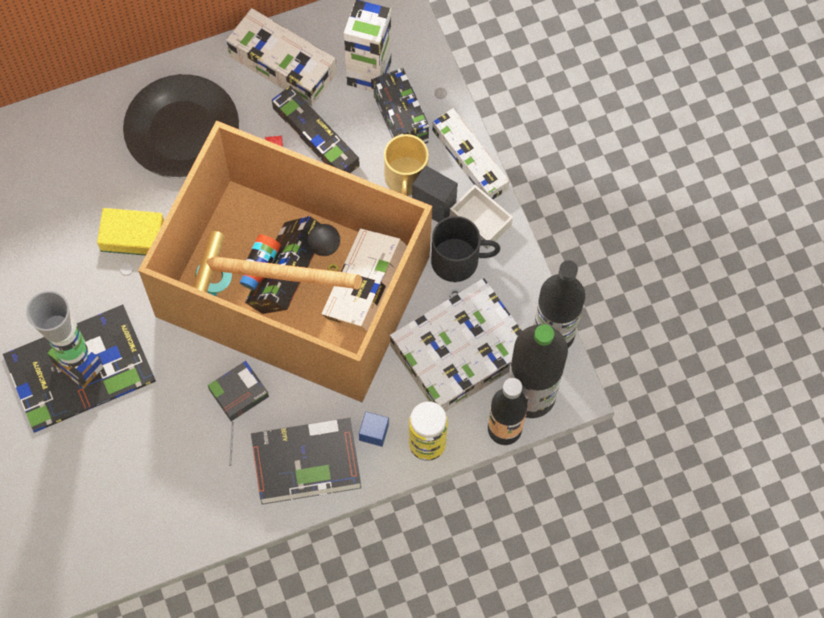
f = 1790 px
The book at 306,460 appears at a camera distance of 3.04 m.
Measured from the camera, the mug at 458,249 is 3.21 m away.
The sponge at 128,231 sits 3.18 m from the camera.
